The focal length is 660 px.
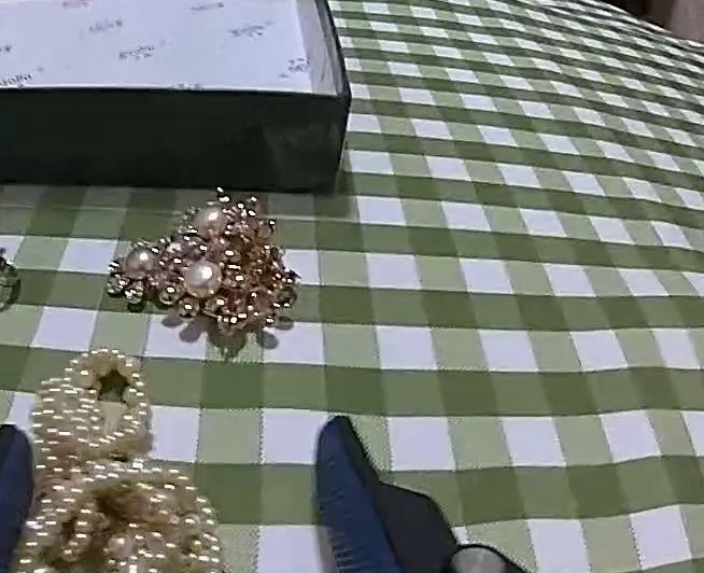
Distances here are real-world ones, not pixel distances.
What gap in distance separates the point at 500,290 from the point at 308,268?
5.8 centimetres

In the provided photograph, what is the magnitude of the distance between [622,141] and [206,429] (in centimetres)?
23.9

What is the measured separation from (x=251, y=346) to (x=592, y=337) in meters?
0.10

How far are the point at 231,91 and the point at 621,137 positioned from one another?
195mm

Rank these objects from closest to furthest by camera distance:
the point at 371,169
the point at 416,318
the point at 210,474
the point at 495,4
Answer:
the point at 210,474 < the point at 416,318 < the point at 371,169 < the point at 495,4

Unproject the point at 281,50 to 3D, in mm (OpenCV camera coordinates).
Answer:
(-30, -111, 298)

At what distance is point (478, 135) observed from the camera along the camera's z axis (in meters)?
0.27

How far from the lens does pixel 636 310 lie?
198 mm

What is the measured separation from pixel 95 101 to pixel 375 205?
0.10 meters

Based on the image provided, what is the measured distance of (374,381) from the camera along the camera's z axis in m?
0.16

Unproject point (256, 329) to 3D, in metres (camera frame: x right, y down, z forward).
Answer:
(-0.024, 0.011, 0.168)

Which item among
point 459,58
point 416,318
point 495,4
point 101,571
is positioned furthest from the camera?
point 495,4

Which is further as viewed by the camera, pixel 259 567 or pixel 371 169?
pixel 371 169

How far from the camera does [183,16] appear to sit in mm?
322

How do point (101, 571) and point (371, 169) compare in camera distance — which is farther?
point (371, 169)

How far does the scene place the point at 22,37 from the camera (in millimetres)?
289

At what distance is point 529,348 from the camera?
0.584ft

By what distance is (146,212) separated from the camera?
19.6cm

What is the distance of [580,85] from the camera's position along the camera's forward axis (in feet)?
1.08

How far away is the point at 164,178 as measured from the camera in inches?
8.04

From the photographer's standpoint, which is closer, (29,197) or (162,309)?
(162,309)

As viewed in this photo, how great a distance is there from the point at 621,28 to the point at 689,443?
377 mm

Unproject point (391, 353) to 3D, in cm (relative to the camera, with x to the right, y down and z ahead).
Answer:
(1.0, 1.7, 16.9)
